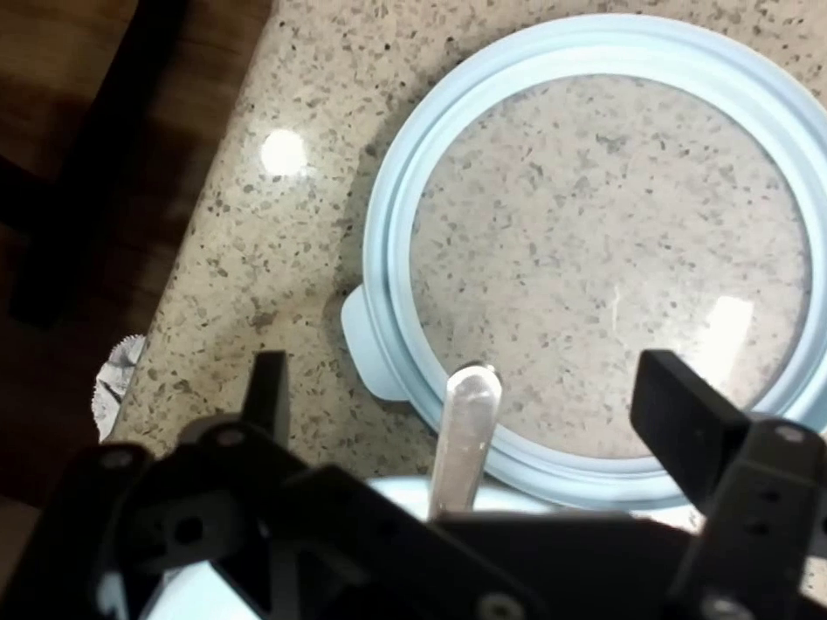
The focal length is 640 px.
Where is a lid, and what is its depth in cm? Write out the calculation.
Pixel: (608, 228)
Edges: (430, 344), (783, 178)
Size in the image = sqrt((783 - 430)**2 + (344 - 178)**2) = 390 px
Real size ~ 15.3 cm
Depth = focal length * real size / size in the image = 640 * 15.3 / 390 = 25.1 cm
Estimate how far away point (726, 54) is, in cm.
24.9
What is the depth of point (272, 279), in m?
0.26
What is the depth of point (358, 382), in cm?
25.4
